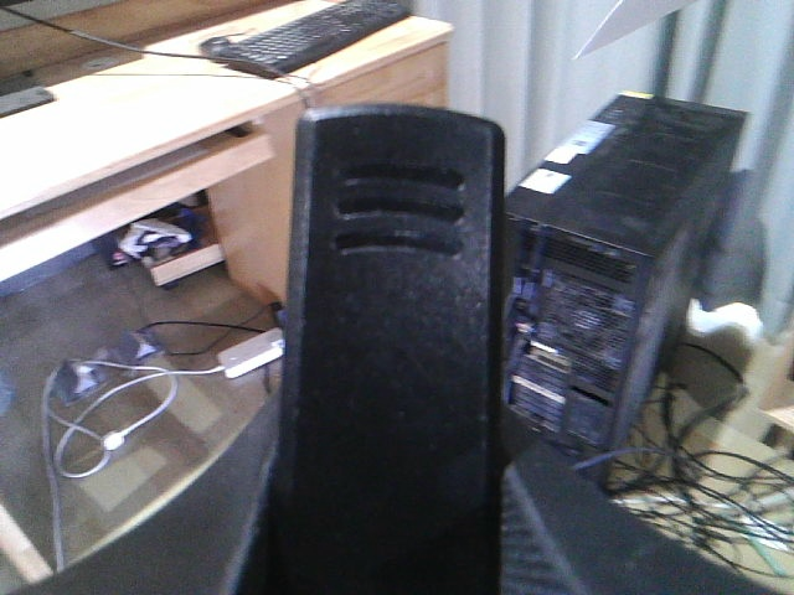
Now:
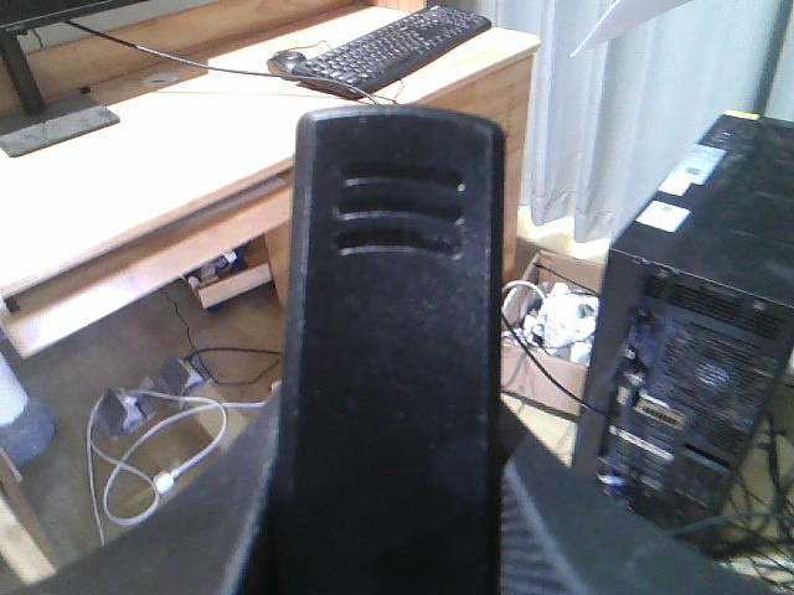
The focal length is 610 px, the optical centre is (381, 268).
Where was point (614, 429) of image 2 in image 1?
[515, 377]
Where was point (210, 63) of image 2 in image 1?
[148, 49]
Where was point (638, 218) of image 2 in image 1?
[522, 184]
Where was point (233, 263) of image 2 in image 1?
[188, 244]
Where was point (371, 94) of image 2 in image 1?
[287, 74]
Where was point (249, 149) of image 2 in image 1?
[169, 121]
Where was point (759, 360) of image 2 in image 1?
[619, 302]
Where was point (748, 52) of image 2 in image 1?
[647, 37]
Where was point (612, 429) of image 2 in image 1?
[513, 378]
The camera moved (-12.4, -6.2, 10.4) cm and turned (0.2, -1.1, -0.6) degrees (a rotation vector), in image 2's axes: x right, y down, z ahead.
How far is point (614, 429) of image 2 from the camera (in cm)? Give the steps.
In image 1: (515, 377)
Lens distortion: small
Corrected for the turn = (515, 377) rotated by (-0.2, 1.1, 0.6) degrees = (526, 381)
Parallax in x = 526 - 614 = -88 px
Pixels from centre = 526 - 381 = 145 px
Depth = (focal length * move right - pixels from centre * move ahead) / parallax = (610 * (-12.4) - 145 * 10.4) / (-88) = (-7564 - 1508) / (-88) = -9072 / (-88) = 103.1 cm
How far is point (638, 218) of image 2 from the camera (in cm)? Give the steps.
In image 1: (522, 184)
Lens distortion: small
Corrected for the turn = (522, 184) rotated by (-0.2, 1.1, 0.6) degrees = (535, 187)
Parallax in x = 535 - 638 = -103 px
Pixels from centre = 535 - 381 = 154 px
Depth = (focal length * move right - pixels from centre * move ahead) / parallax = (610 * (-12.4) - 154 * 10.4) / (-103) = (-7564 - 1601.6) / (-103) = -9165.6 / (-103) = 89.0 cm
